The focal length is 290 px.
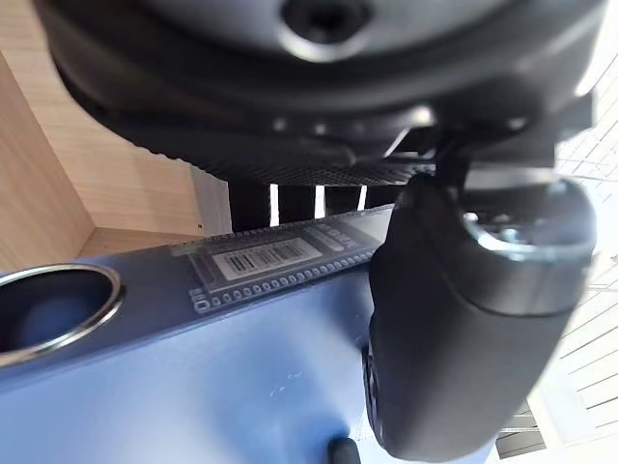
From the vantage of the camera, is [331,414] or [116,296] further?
[331,414]

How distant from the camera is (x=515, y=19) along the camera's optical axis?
0.035m

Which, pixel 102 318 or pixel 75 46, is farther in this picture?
pixel 102 318

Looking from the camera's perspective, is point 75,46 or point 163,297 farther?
point 163,297

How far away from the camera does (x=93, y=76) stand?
1.72 inches

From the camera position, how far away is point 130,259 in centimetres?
8.3

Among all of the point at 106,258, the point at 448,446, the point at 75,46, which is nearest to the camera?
the point at 75,46

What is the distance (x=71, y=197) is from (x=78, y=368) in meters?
0.662

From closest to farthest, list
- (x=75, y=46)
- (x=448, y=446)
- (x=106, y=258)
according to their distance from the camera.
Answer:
(x=75, y=46) → (x=448, y=446) → (x=106, y=258)

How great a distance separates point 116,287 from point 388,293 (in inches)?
2.55

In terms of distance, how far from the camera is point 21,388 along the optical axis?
53 mm

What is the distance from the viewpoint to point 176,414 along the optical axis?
0.065m

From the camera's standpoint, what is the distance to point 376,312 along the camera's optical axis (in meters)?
0.068

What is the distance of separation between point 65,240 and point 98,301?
634 millimetres

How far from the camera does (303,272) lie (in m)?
0.077

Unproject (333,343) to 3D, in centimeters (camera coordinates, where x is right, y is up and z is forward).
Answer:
(0.3, -2.8, 8.4)

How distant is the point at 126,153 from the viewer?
50.4 cm

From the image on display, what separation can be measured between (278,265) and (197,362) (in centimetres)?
3.0

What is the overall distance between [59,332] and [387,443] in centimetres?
8.6

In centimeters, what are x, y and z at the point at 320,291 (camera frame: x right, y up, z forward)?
(0.0, -1.1, 7.4)

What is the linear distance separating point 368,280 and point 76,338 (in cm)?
6.8

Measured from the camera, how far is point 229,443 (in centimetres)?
8.0

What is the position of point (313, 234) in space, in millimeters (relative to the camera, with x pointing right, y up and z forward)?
(-3, 4, 93)
